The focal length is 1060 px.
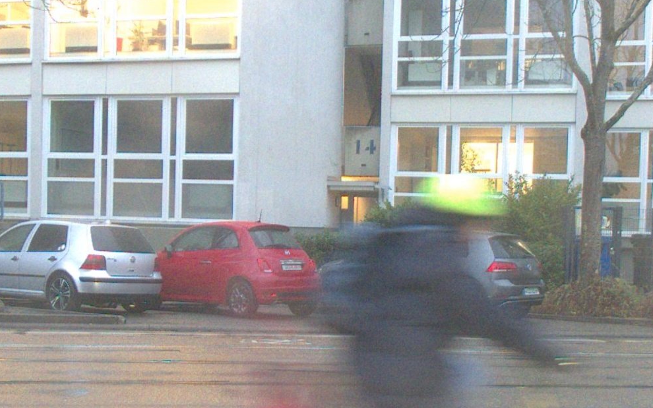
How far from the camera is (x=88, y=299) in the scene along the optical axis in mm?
15955

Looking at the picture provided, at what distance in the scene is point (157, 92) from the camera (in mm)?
25475

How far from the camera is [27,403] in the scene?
27.2 ft

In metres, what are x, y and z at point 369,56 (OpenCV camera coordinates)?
(1.37, -4.57, 35.17)

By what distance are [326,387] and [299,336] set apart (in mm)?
204

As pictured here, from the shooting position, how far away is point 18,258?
55.3 ft

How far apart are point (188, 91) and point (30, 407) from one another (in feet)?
58.2

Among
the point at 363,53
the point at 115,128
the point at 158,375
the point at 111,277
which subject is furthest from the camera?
the point at 363,53

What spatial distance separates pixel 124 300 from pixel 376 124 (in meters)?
19.9

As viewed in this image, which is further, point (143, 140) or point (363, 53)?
point (363, 53)

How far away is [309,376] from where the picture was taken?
12.8 ft

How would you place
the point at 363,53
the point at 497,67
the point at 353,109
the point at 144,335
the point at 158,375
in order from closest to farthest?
the point at 158,375 → the point at 144,335 → the point at 497,67 → the point at 363,53 → the point at 353,109

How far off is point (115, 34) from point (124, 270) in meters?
11.0

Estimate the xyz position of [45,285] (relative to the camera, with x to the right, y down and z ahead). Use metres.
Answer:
(-4.38, 1.21, 16.45)

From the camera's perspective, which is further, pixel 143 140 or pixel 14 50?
pixel 143 140

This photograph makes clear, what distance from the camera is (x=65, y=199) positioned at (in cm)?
2648

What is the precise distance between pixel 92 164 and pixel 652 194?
15725 millimetres

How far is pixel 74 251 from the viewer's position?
52.9 ft

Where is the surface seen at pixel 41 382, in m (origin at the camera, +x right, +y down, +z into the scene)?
(-2.55, 1.52, 9.40)

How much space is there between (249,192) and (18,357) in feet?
45.7

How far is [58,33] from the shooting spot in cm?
2698

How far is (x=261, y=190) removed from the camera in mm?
25361
